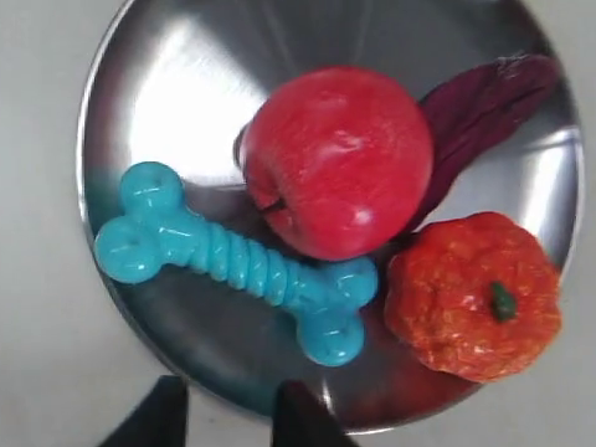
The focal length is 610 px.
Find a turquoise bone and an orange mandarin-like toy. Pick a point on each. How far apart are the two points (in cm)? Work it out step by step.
Turquoise bone: at (239, 261), depth ≈ 28.6 cm
Orange mandarin-like toy: at (474, 296), depth ≈ 28.5 cm
Gap in the image plane ≈ 11.0 cm
Depth gap = 28.6 − 28.5 = 0.1 cm
Straight-line distance = √(gap in the image plane² + depth gap²) = √(11.0² + 0.1²) = 11.0 cm
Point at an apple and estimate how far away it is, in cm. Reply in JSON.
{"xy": [338, 159], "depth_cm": 24.3}
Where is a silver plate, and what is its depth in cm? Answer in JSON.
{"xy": [158, 72], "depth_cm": 30.3}
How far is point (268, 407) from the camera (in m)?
0.321
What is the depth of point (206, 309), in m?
0.311
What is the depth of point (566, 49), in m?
0.353
